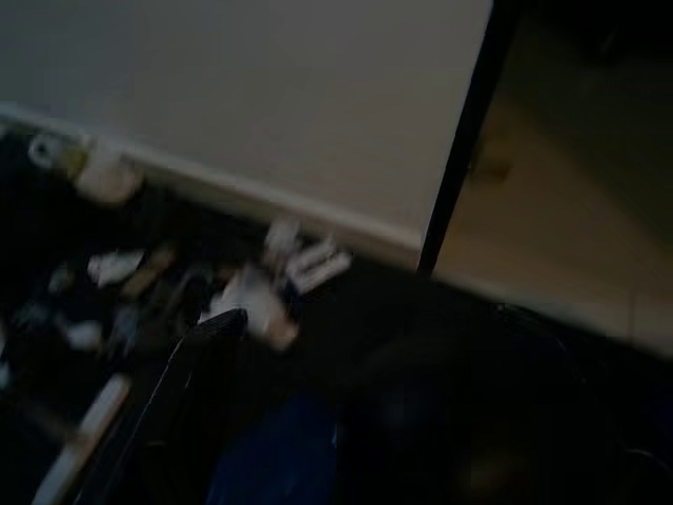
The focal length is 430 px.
Tell me the distance from the viewpoint to the white scraps located at 263,290.
Answer:
The depth of the white scraps located at 263,290 is 77.0 centimeters.
Which is nearer in depth, the spot at 146,443 or the spot at 322,246?
Answer:
Weighing the spot at 146,443 against the spot at 322,246 for camera distance, the nearer is the spot at 146,443.
How much distance separates the camera from the spot at 267,288?
Answer:
The spot at 267,288 appears at a camera distance of 77.6 centimeters.
Guess how far the spot at 339,80 is from the lens.
Answer:
The estimated depth of the spot at 339,80 from the camera is 60.4 centimeters.
